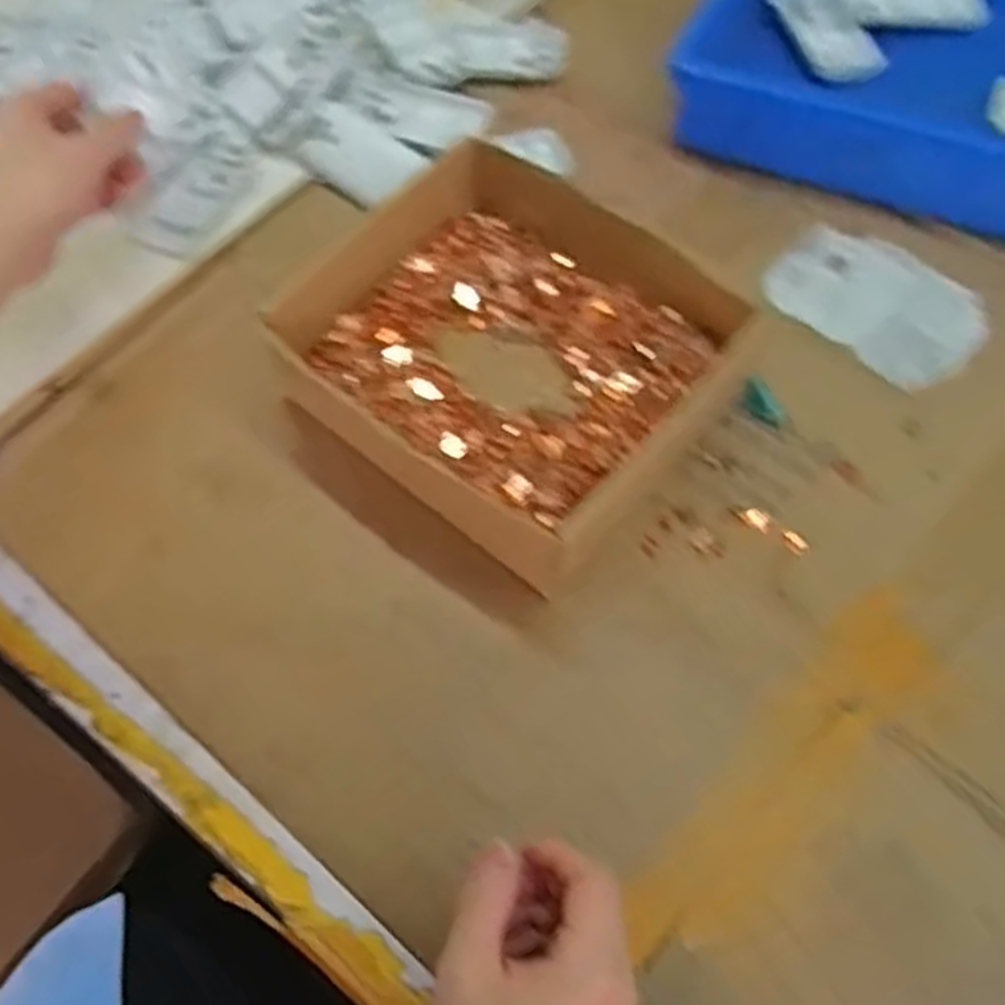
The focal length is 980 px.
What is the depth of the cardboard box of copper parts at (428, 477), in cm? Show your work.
Endpoints: (358, 228), (668, 472)
True size ≈ 22.0 cm
Apparent size = sqrt((668 - 358)^2 + (472 - 228)^2) = 395 px
Depth = focal length * true size / apparent size = 980 * 22.0 / 395 = 54.6 cm
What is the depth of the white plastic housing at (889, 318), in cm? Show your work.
Endpoints: (791, 247), (969, 362)
True size ≈ 12.6 cm
Apparent size = sqrt((969 - 791)^2 + (362 - 247)^2) = 212 px
Depth = focal length * true size / apparent size = 980 * 12.6 / 212 = 58.2 cm
